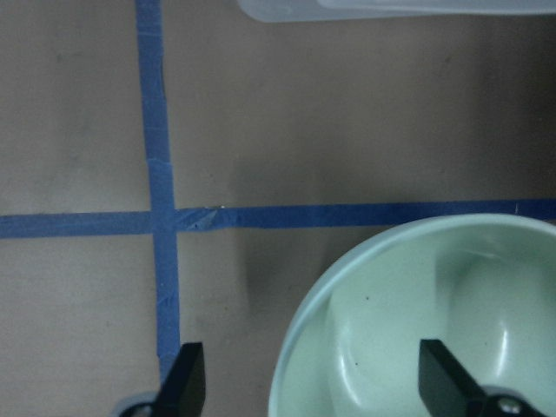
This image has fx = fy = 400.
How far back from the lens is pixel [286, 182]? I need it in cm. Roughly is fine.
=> around 17 cm
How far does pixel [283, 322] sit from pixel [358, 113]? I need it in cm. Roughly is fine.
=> around 10 cm
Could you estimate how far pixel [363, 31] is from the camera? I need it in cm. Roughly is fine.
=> around 17 cm
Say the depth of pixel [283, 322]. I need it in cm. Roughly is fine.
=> around 19 cm
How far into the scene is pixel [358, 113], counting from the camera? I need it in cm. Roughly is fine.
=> around 17 cm
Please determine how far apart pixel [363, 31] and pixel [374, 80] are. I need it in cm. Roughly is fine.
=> around 2 cm
